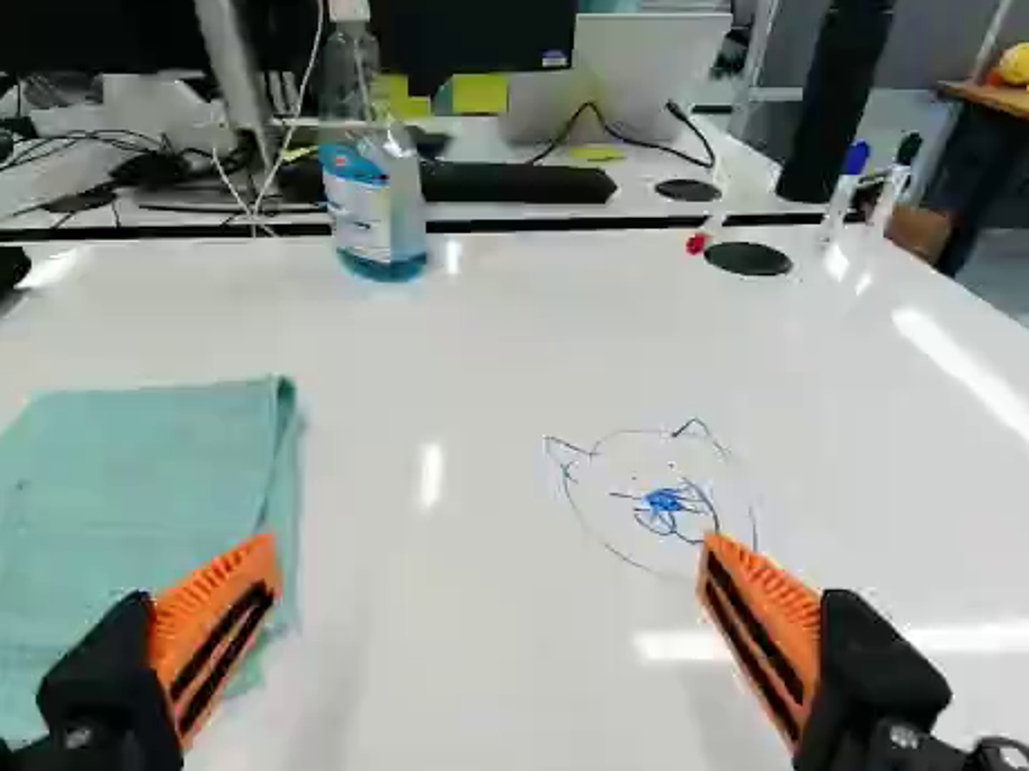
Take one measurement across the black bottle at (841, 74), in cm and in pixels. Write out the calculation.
Actual size ≈ 7.2 cm
Edge pixels: (810, 68), (873, 81)
Size in the image = √((873 - 810)² + (81 - 68)²) = 64 px
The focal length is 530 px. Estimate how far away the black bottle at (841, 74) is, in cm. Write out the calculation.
Depth = focal length × actual size / size in the image = 530 × 7.2 / 64 = 59.6 cm
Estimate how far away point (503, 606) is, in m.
0.261
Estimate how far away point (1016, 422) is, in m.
0.372
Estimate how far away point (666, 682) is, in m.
0.233
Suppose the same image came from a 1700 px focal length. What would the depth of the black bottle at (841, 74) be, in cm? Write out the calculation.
Depth = focal length × actual size / size in the image = 1700 × 7.2 / 64 = 191.2 cm
